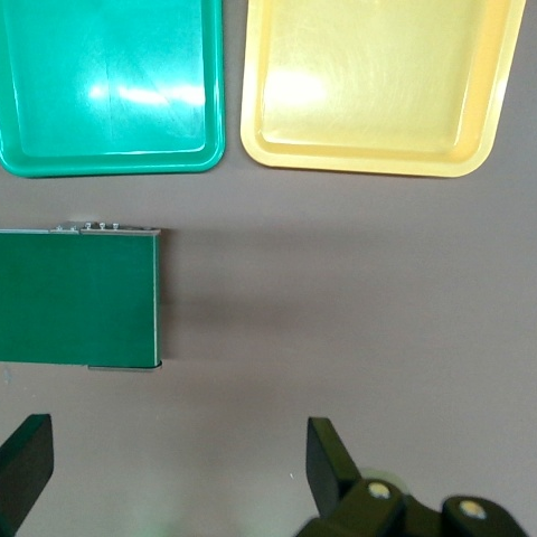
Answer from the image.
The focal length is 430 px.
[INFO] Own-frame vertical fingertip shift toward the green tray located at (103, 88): up
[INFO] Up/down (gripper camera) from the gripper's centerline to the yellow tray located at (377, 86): up
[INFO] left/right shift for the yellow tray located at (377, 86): right: 19.1 centimeters
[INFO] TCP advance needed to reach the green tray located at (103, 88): 33.9 centimeters
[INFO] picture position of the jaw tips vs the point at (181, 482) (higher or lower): higher
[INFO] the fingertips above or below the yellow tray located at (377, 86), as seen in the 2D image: below
